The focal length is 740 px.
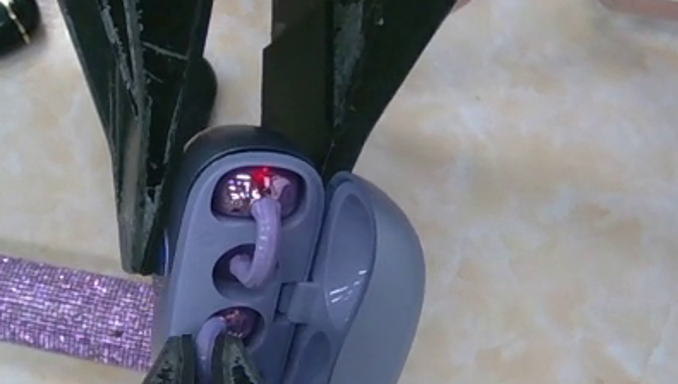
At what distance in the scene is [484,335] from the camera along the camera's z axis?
39.5 centimetres

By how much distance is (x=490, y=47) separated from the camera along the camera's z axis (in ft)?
1.413

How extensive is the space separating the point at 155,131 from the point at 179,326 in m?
0.038

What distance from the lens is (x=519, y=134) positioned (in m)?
0.424

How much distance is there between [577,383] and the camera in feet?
1.320

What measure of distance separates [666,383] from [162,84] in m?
0.371

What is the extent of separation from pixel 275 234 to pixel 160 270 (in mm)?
34

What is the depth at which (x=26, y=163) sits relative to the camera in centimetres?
35.4

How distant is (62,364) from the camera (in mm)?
338

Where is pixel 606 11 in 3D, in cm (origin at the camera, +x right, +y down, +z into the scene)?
(14.8, -10.1, 45.4)

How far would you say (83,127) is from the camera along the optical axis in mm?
365

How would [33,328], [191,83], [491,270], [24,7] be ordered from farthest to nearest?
[491,270] → [24,7] → [33,328] → [191,83]

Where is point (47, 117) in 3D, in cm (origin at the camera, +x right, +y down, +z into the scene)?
(-14.7, -3.8, 36.1)

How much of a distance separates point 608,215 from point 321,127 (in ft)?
1.033

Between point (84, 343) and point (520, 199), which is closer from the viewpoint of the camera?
point (84, 343)

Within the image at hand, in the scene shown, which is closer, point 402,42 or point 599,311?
point 402,42

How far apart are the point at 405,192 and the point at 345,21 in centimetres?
25.8

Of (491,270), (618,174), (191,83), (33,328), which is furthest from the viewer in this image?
(618,174)

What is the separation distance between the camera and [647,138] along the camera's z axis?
443 millimetres

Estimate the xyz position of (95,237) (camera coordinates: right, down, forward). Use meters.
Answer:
(-0.121, 0.022, 0.355)

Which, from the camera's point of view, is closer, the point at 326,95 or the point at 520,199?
the point at 326,95

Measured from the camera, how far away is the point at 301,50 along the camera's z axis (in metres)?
0.162
